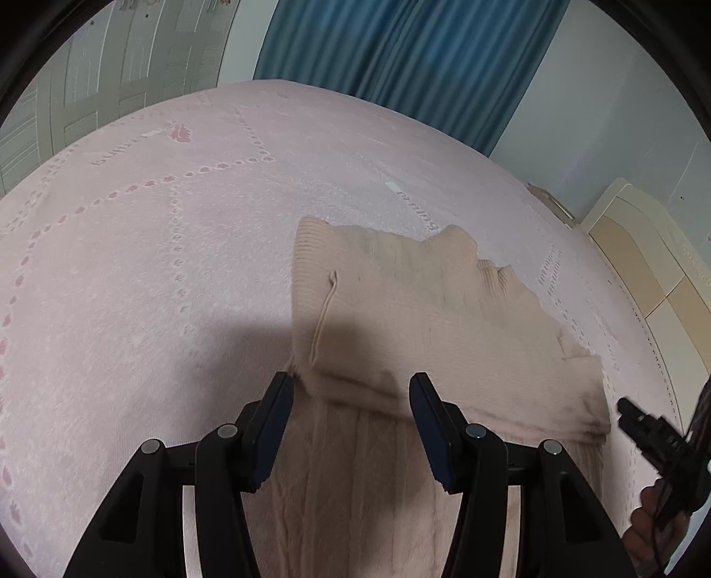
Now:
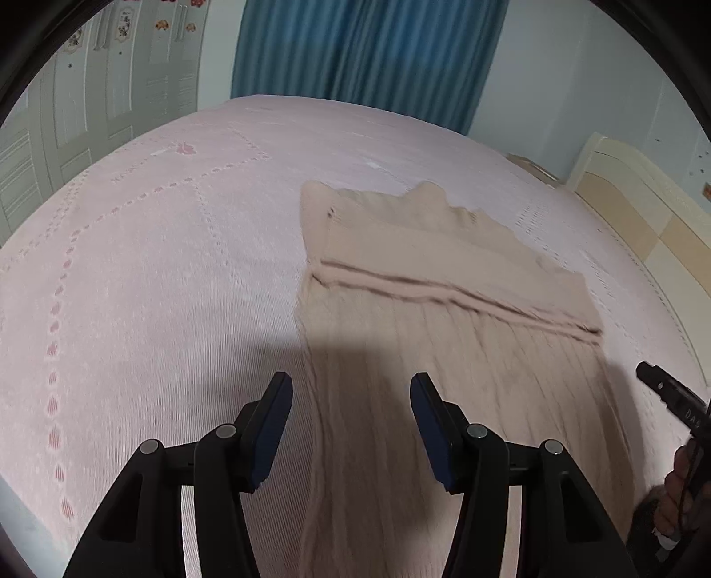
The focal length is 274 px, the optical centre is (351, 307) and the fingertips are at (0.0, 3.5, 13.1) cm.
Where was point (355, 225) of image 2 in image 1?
[362, 300]
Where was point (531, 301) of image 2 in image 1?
[550, 411]
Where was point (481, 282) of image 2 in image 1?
[506, 391]
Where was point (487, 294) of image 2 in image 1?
[509, 410]
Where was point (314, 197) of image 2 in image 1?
[315, 247]
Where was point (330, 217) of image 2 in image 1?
[331, 287]
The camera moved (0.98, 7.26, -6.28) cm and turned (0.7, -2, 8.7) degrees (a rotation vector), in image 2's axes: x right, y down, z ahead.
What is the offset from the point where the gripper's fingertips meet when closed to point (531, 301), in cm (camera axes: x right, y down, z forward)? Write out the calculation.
Same point in image 1: (550, 411)
Lens distortion: too large to triangulate
Depth by eye ≈ 23.9 cm
Right of the camera ≈ 18.5 cm
Down from the camera ≈ -0.6 cm
From the fingertips = (right, down, depth) - fingertips = (18.5, -0.6, 23.9) - (0.0, 3.5, 13.1) = (18.5, -4.1, 10.8) cm
Would closing now pinch that exact spot? no
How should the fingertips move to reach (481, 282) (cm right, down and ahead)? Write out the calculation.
Same point in image 1: (506, 391)
Lens distortion: too large to triangulate
Depth by eye ≈ 23.8 cm
Right of the camera ≈ 12.3 cm
Down from the camera ≈ -2.4 cm
From the fingertips = (right, down, depth) - fingertips = (12.3, -2.4, 23.8) - (0.0, 3.5, 13.1) = (12.3, -5.9, 10.7) cm
Would closing now pinch that exact spot? no
